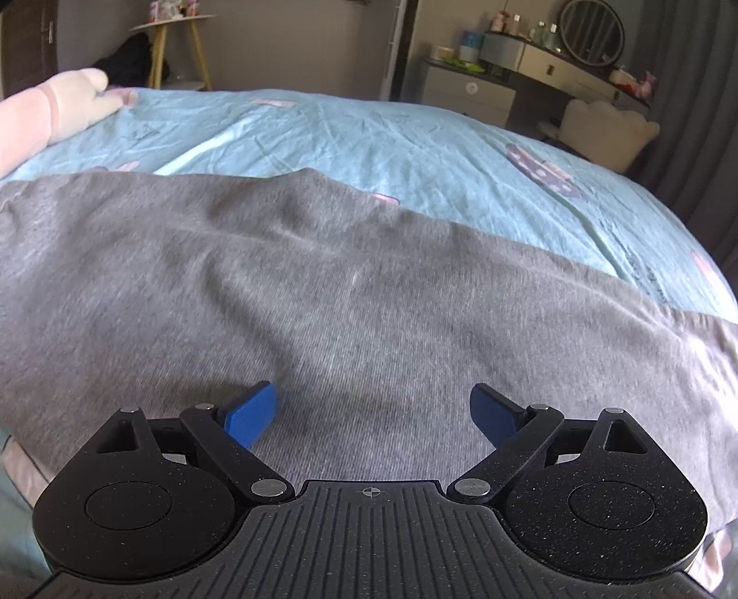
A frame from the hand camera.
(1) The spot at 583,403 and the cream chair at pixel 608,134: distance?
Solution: 140 centimetres
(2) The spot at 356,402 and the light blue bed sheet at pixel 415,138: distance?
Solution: 38 centimetres
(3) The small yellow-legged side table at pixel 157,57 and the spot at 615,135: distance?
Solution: 210 centimetres
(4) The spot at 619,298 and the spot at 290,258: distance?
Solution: 28 centimetres
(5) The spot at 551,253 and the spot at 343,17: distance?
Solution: 179 centimetres
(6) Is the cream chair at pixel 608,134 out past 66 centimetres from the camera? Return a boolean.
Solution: True
